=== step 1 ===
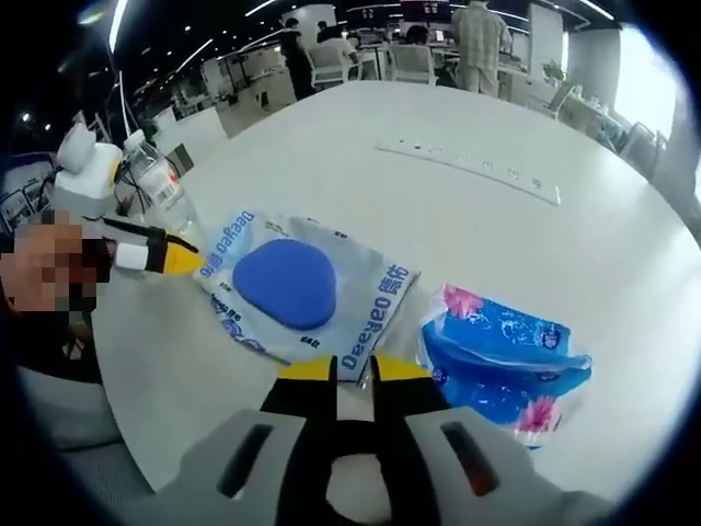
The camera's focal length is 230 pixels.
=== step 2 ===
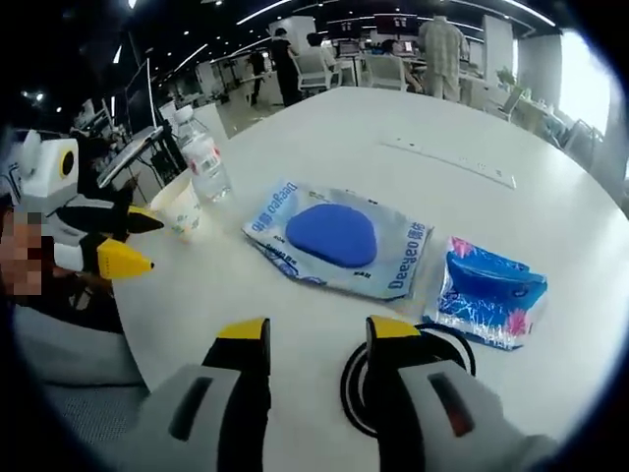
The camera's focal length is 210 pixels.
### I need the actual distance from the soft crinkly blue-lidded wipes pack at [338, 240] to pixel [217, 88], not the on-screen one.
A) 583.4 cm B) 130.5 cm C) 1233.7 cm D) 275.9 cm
A) 583.4 cm

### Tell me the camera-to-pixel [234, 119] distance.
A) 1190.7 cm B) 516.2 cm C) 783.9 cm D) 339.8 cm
D) 339.8 cm

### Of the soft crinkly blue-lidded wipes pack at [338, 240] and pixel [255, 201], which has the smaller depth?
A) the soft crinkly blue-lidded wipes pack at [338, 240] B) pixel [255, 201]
A) the soft crinkly blue-lidded wipes pack at [338, 240]

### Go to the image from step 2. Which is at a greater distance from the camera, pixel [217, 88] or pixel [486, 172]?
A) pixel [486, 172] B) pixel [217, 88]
B) pixel [217, 88]

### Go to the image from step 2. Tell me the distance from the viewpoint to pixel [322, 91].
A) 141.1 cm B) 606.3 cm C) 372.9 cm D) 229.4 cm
D) 229.4 cm

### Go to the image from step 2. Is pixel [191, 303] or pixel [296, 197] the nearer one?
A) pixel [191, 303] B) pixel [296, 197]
A) pixel [191, 303]

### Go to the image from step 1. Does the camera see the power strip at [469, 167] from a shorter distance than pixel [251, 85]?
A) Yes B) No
A) Yes

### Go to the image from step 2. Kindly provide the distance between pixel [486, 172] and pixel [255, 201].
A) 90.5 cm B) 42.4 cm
B) 42.4 cm

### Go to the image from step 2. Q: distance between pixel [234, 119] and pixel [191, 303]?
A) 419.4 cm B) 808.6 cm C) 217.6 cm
A) 419.4 cm

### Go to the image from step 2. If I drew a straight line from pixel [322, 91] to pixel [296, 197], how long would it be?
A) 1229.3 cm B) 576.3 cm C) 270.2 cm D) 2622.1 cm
C) 270.2 cm

